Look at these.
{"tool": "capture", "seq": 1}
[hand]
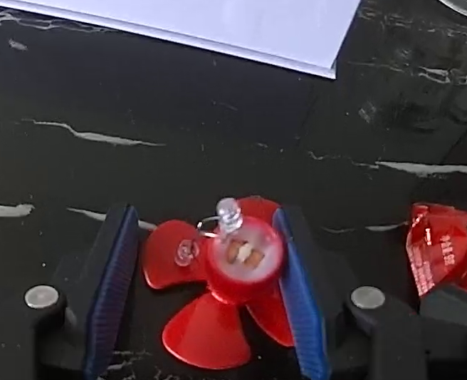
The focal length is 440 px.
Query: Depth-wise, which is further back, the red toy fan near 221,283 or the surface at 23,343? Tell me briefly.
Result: The red toy fan near 221,283 is further.
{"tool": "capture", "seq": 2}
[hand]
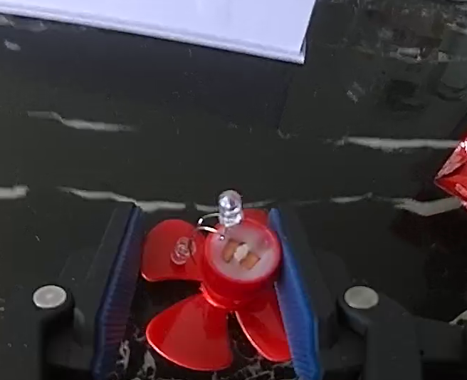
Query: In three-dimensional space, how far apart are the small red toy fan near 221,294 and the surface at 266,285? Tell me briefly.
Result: Close to 1.2 cm.
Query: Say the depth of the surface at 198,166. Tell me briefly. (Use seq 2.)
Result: It's 16.2 cm away.
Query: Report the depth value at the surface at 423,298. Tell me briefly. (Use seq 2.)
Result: Roughly 14.6 cm.
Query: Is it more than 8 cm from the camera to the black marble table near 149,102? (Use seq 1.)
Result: yep
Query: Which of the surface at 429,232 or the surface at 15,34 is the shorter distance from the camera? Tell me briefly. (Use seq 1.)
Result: It's the surface at 429,232.
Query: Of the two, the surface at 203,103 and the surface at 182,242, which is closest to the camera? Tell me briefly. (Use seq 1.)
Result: It's the surface at 182,242.
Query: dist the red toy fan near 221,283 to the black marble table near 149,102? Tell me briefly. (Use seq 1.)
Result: Around 8.2 cm, point to point.
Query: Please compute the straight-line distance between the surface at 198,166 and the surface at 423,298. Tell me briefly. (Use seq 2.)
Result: ~9.7 cm
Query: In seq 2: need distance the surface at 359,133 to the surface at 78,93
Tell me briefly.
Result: My estimate is 11.8 cm.
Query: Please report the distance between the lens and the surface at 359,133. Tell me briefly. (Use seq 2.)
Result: 17.6 cm, roughly.
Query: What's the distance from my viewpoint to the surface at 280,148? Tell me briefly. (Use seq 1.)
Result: Roughly 15.8 cm.
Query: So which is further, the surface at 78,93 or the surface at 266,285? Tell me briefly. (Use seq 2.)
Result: The surface at 78,93 is further.
